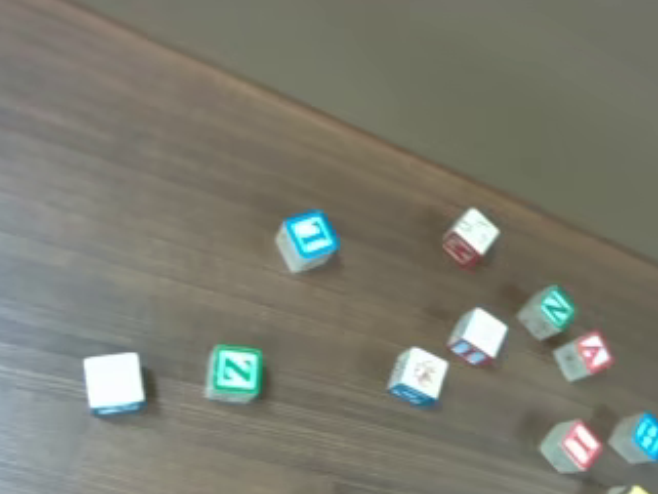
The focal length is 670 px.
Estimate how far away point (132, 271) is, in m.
0.448
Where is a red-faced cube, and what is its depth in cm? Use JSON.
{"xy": [472, 234], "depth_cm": 53.2}
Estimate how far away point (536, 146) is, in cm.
53.6
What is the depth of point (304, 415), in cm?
46.8
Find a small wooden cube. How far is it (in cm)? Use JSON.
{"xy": [480, 331], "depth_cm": 51.2}
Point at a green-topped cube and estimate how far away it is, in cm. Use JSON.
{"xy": [234, 378], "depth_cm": 42.7}
